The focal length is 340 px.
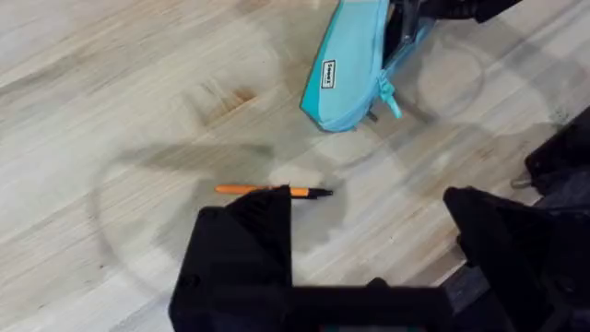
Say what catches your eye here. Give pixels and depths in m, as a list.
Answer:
- bag (346,68): 0.377 m
- orange pen (236,189): 0.405 m

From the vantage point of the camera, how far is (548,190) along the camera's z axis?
520 mm

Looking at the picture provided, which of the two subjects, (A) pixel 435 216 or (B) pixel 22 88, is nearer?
(B) pixel 22 88

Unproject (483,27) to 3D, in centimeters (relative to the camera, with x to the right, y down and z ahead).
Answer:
(29.0, -21.5, 50.8)

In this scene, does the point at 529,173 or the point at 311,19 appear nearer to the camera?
the point at 311,19

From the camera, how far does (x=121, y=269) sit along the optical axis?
374mm

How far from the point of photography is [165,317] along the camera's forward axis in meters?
0.39

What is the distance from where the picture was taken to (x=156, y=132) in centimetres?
38.5

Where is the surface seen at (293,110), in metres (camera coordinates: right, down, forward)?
(0.002, -0.076, 0.429)

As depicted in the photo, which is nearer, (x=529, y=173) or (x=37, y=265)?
(x=37, y=265)

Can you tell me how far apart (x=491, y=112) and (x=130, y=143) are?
50.6 centimetres

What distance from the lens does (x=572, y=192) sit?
0.52m

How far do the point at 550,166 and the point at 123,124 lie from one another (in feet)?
1.98

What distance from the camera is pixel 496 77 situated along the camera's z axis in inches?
20.21

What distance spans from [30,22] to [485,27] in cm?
59.3

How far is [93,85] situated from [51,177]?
0.357 feet

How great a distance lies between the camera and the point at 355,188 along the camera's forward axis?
0.45 m

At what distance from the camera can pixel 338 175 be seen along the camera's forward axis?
0.44 m
